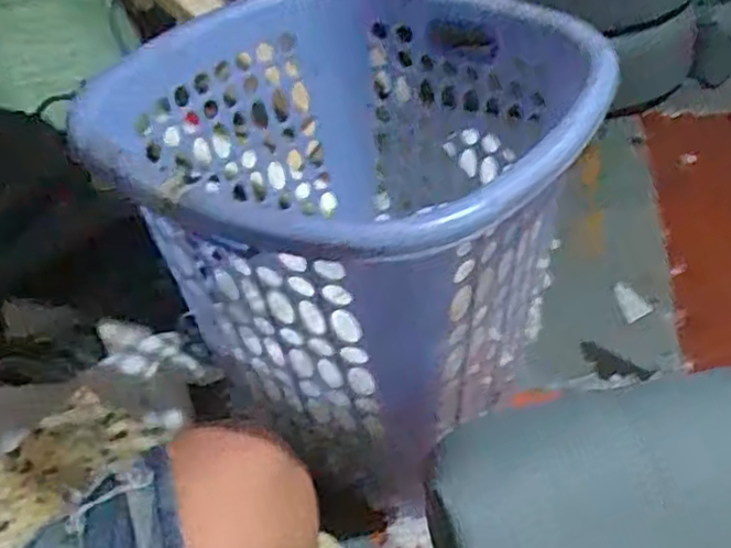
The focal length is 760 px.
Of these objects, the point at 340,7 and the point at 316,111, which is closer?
the point at 340,7

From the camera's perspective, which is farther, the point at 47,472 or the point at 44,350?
the point at 44,350

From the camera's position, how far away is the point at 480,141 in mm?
844

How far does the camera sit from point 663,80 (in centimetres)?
126.3

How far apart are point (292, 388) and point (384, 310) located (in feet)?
0.53

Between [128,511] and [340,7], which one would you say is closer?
[128,511]

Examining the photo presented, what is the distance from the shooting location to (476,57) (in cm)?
75.5

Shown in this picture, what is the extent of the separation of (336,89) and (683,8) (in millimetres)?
684

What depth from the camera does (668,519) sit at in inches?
16.30

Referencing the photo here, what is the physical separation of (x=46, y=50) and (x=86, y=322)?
1.452 feet

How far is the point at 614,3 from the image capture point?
3.767 feet

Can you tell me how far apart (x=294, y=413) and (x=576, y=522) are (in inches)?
13.67

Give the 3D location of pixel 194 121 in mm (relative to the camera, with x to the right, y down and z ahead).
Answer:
(-168, -154, 782)

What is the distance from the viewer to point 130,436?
2.485ft

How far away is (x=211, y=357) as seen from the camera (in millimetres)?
944

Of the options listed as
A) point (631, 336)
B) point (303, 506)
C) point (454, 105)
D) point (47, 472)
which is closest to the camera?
point (303, 506)

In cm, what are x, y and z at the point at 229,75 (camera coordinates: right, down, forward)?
(-13.2, -19.8, 76.7)

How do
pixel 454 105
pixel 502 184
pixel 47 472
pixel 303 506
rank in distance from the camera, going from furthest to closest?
pixel 454 105 > pixel 47 472 > pixel 303 506 > pixel 502 184

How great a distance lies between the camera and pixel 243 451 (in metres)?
0.56

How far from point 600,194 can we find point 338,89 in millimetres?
487

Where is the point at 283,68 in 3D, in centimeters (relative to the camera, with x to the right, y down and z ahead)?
(-8.8, -22.8, 84.8)

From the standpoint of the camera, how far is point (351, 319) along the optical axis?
0.56m

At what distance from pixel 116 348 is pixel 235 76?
346 millimetres
